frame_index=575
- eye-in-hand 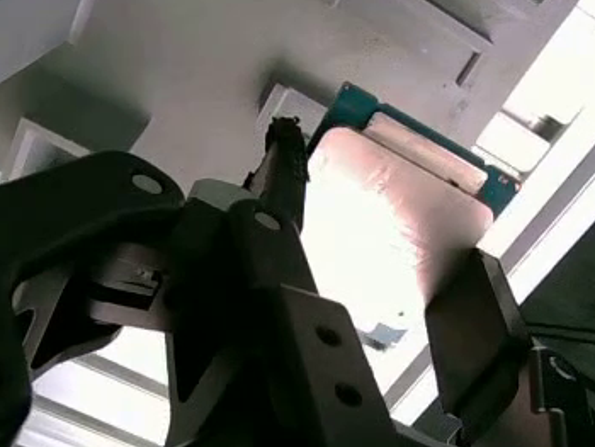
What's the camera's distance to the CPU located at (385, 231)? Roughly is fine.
The depth is 15 cm.
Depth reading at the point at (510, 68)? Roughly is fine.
That's 24 cm.
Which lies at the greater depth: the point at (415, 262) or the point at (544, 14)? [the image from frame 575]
I'd go with the point at (544, 14).
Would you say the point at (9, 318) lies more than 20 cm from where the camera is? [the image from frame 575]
no
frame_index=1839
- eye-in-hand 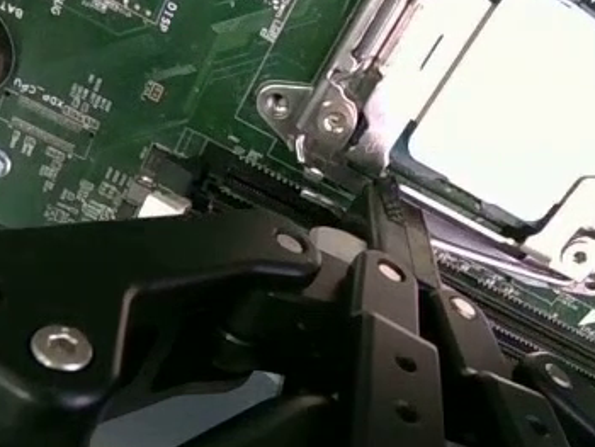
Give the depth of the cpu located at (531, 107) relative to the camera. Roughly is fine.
Looks like 14 cm.
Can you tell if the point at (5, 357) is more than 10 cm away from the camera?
no
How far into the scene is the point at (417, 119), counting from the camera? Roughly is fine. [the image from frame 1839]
I'd say 15 cm.
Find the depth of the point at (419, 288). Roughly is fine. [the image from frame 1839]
Somewhere near 13 cm.
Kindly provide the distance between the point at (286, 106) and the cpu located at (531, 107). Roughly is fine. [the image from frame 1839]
They're about 5 cm apart.
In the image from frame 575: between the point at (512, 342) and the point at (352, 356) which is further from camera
The point at (512, 342) lies farther out.
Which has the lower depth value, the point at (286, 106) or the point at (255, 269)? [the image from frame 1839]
Going with the point at (255, 269).
